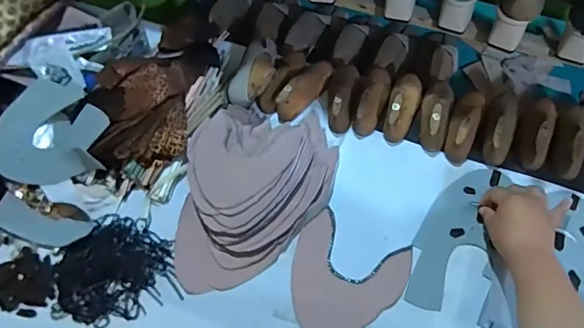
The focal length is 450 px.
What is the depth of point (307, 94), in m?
0.772
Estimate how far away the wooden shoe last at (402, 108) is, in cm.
76.8
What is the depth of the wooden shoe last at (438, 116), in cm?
75.2
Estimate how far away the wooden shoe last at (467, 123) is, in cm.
73.5
